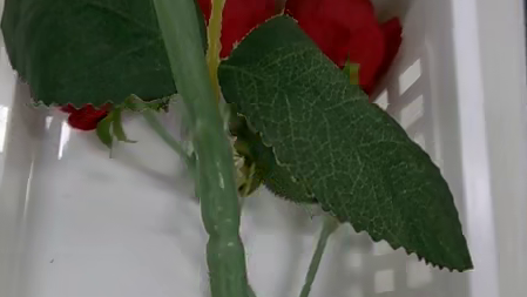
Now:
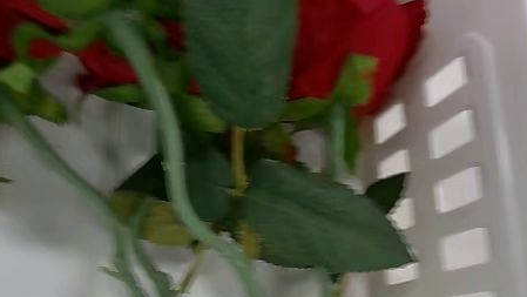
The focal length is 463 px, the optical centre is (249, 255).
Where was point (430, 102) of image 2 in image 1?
[402, 89]
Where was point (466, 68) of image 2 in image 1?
[421, 66]
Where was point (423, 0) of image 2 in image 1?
[398, 19]
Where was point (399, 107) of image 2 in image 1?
[386, 92]
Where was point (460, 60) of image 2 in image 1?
[419, 60]
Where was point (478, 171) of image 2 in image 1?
[425, 135]
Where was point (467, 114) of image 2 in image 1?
[421, 97]
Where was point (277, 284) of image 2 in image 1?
[296, 217]
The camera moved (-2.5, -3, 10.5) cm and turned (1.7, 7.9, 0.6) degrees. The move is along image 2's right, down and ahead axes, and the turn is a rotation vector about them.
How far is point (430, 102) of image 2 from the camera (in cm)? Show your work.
Same point in image 1: (402, 89)
Lens distortion: small
With the camera's turn undone = (402, 89) rotated by (-1.7, -7.9, -0.6) degrees = (331, 109)
Disparity in x = 331 − 430 = -99 px
Pixels from centre = 331 − 249 = 82 px
Depth = (focal length × move right − pixels from centre × move ahead) ÷ disparity = (463 × (-2.5) − 82 × 10.5) ÷ (-99) = (-1157.5 − 861) ÷ (-99) = -2018.5 ÷ (-99) = 20.4 cm
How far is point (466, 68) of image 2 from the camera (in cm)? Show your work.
Same point in image 1: (421, 66)
Lens distortion: small
With the camera's turn undone = (421, 66) rotated by (-1.7, -7.9, -0.6) degrees = (348, 88)
Disparity in x = 348 − 466 = -118 px
Pixels from centre = 348 − 249 = 99 px
Depth = (focal length × move right − pixels from centre × move ahead) ÷ disparity = (463 × (-2.5) − 99 × 10.5) ÷ (-118) = (-1157.5 − 1039.5) ÷ (-118) = -2197 ÷ (-118) = 18.6 cm
